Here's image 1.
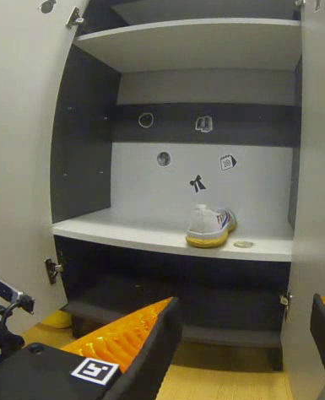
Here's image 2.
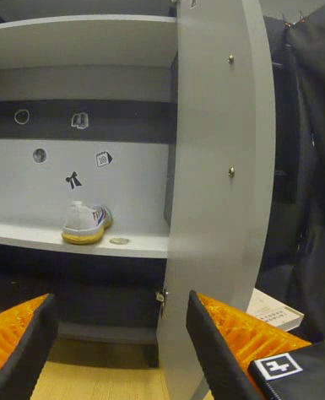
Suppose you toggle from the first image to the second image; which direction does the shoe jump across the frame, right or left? left
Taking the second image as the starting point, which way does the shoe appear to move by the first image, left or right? right
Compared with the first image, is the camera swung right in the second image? yes
